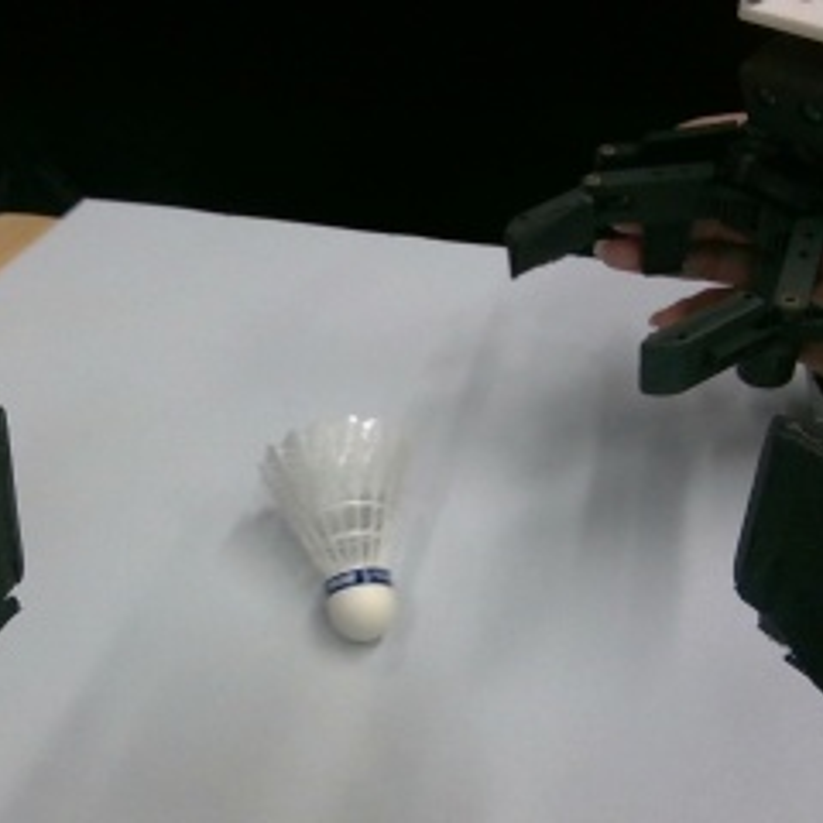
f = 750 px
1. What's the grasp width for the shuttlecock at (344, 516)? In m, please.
0.041 meters.
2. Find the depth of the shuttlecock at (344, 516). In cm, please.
28.9 centimeters.
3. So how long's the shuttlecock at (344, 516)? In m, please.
0.079 meters.
